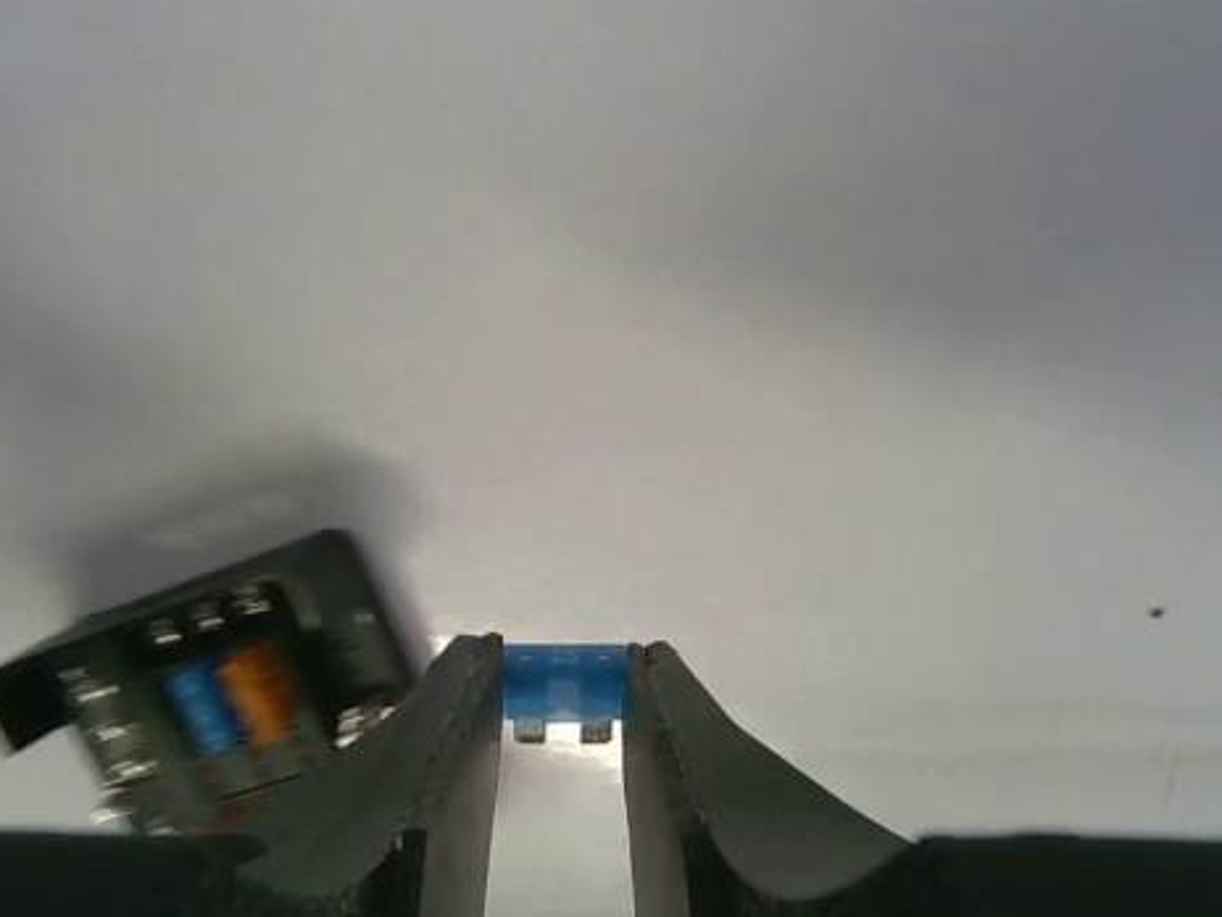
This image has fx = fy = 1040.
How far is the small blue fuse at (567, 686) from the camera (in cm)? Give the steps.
Physical size ≈ 1.1 cm
Opposite edges: (567, 644), (567, 723)
Size in pixels = 723 − 644 = 79 px
Depth = focal length × physical size / size in pixels = 1040 × 1.1 / 79 = 14.5 cm
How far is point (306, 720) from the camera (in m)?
0.224
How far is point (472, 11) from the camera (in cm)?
19.8
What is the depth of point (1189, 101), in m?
0.182
